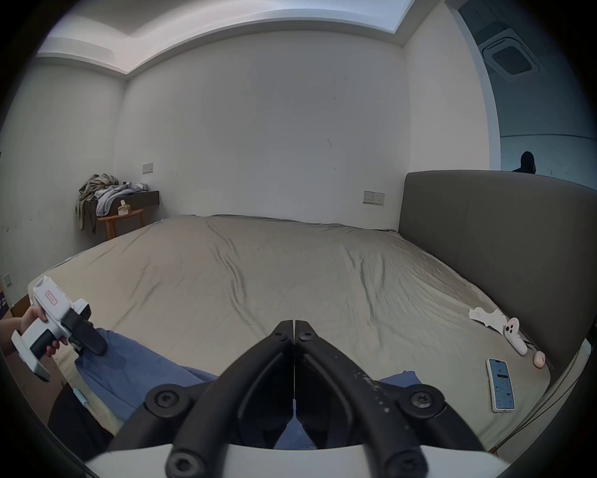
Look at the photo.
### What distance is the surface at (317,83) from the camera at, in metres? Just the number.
1.130

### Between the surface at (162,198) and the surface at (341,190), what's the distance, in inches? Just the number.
67.4

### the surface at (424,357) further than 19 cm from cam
yes

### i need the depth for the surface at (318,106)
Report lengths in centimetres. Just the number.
119.4

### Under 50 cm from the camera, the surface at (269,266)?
no

